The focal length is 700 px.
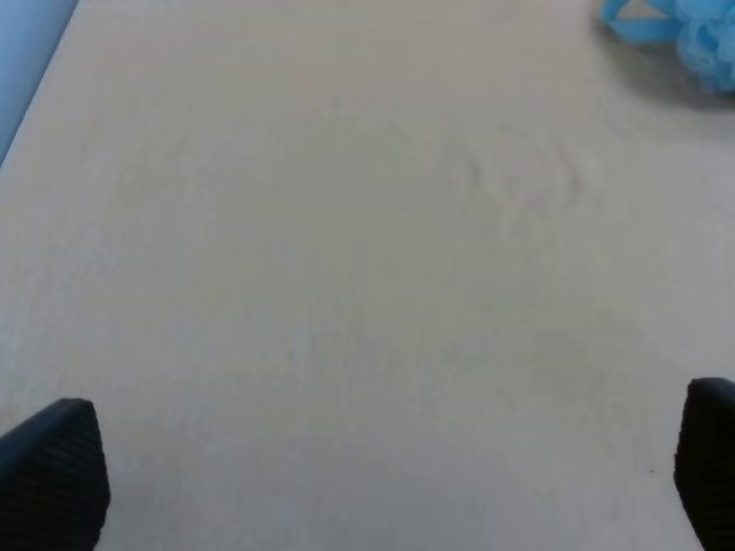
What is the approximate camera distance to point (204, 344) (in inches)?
15.58

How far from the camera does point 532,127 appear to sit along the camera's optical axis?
0.490 metres

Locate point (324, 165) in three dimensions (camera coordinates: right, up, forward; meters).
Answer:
(-0.031, 0.075, 0.469)

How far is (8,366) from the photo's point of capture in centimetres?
38.7

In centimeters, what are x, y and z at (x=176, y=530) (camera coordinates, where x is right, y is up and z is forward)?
(-9.4, -12.3, 34.2)

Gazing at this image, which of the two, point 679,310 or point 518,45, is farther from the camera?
point 518,45

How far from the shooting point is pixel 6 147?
479mm

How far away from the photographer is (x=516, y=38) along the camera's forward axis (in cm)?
54.1

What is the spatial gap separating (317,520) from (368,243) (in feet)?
0.552

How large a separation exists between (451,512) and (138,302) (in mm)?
212

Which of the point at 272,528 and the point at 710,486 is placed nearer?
the point at 710,486

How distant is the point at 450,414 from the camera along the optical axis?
375 mm

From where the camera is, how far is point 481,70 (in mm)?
522

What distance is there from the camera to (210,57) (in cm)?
52.4

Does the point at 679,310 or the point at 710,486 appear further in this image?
the point at 679,310

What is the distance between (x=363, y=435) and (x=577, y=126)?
26.9 cm

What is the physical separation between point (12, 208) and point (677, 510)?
420 mm

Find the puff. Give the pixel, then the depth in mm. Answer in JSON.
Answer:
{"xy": [678, 29], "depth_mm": 508}
